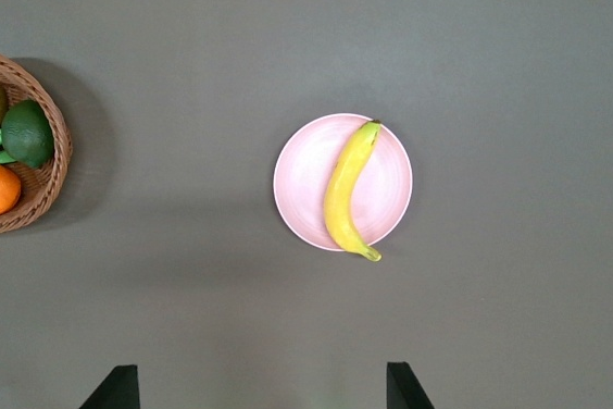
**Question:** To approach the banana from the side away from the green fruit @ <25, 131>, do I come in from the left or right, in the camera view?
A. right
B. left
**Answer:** A. right

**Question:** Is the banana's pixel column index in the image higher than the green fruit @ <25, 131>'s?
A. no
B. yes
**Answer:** B. yes

